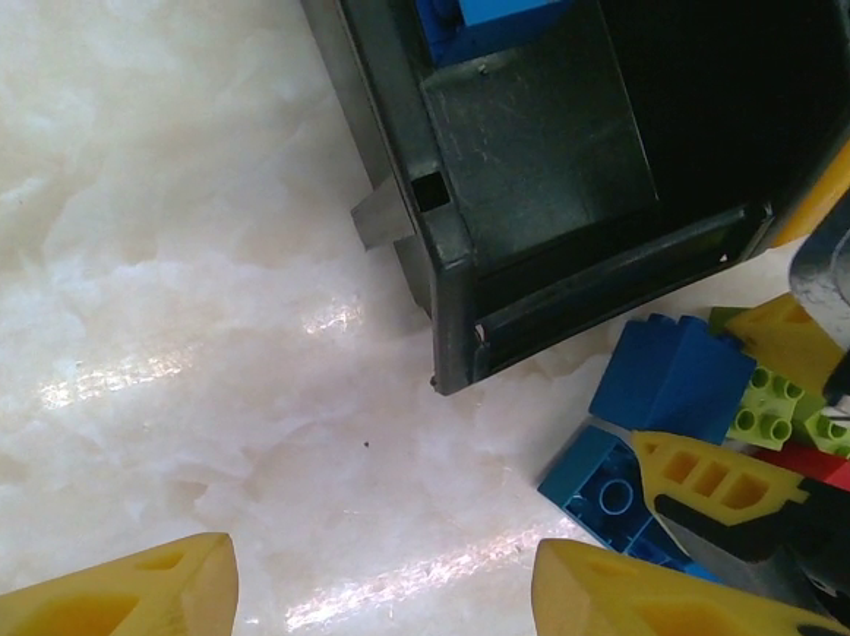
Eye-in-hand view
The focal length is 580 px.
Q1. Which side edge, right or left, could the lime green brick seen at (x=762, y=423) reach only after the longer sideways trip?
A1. Left

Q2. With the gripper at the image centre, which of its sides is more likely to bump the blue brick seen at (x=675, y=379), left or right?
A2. Right

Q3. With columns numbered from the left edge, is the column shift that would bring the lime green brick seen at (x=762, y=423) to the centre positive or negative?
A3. Negative

